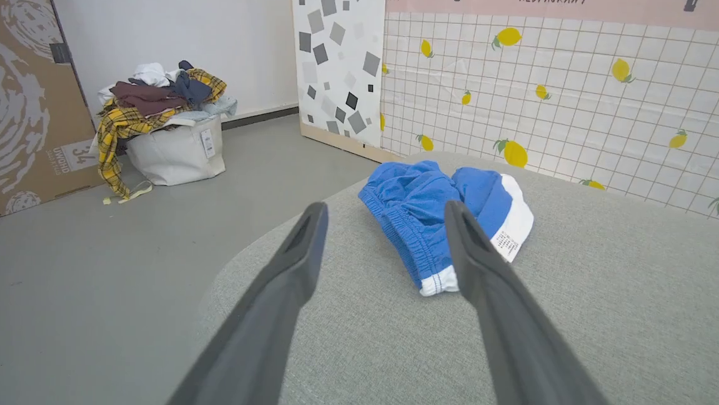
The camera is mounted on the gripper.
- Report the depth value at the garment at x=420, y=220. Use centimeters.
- approx. 31.5 cm
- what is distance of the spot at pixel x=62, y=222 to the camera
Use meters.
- approx. 1.081 m
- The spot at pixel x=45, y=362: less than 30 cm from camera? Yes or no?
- no
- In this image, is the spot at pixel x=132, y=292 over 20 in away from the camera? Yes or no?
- yes
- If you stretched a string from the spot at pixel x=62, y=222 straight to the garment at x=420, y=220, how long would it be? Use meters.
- approx. 1.347 m
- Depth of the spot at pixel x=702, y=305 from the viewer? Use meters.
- approx. 0.255 m
